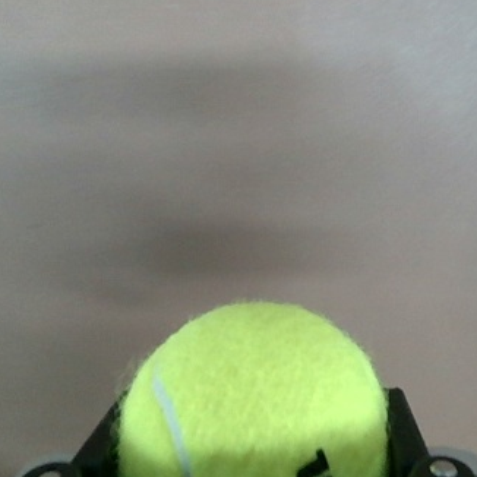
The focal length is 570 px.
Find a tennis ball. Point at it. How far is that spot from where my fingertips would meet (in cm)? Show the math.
Where the fingertips would meet: at (261, 411), depth ≈ 16.4 cm
Tennis ball: at (252, 441), depth ≈ 10.6 cm
Ahead = object depth − fingertip depth = 10.6 − 16.4 = -5.8 cm
Right of the fingertips ≈ 0.2 cm
Down from the fingertips ≈ -1.5 cm
Distance = √(ahead² + right² + down²) = √((-5.8)² + 0.2² + (-1.5)²) = 6.0 cm
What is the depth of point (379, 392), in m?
0.12
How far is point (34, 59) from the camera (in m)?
0.32
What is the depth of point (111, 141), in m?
0.33
